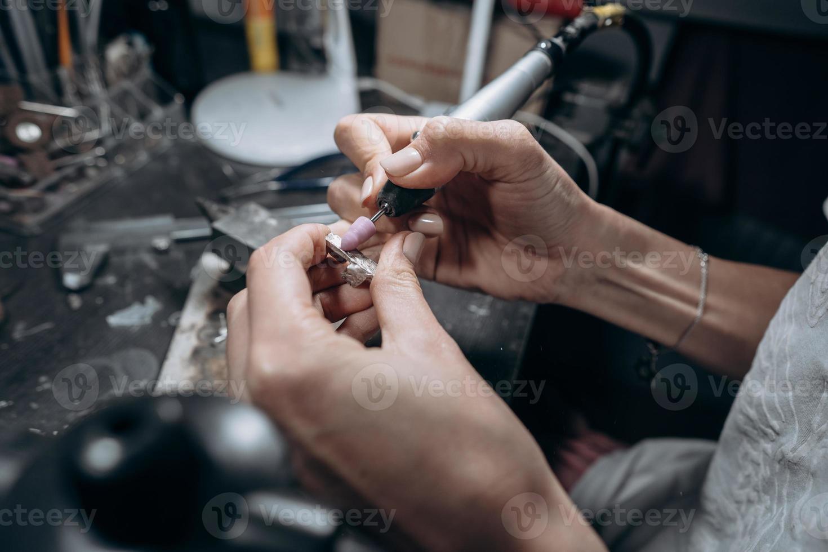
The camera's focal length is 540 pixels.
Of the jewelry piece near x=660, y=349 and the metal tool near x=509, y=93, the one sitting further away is the jewelry piece.
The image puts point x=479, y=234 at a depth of 0.272 meters.
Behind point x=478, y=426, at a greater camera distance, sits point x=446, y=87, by 0.244 meters.
